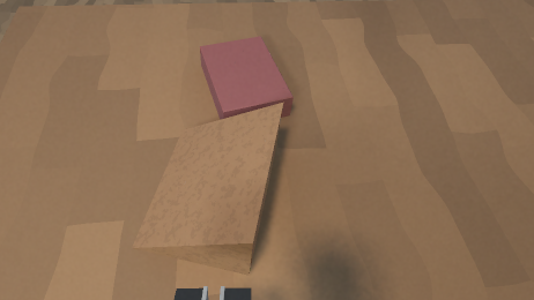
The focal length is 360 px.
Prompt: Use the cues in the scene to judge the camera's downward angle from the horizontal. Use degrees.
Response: 55°

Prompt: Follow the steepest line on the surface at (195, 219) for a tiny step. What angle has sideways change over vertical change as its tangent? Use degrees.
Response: 54°

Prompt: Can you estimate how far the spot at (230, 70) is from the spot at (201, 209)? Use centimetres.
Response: 12 cm

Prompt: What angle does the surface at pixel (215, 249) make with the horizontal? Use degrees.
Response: 89°

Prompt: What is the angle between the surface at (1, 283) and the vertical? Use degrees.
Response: 90°

